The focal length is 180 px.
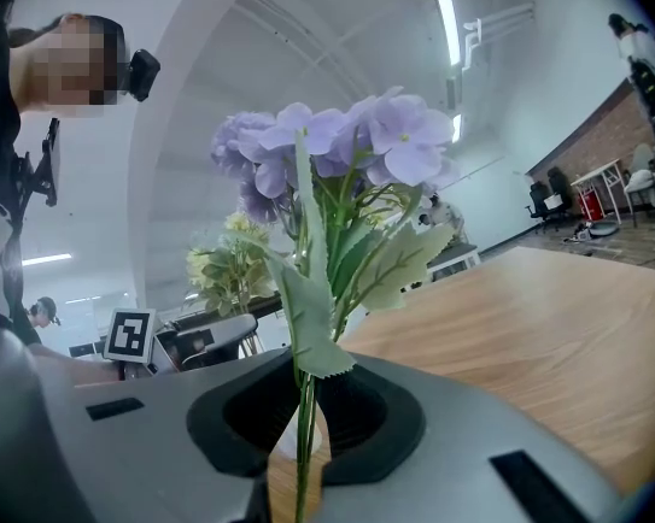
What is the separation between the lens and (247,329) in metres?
0.222

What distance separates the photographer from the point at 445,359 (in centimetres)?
29.7

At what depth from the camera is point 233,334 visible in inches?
8.13

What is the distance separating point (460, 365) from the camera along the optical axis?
26.0cm
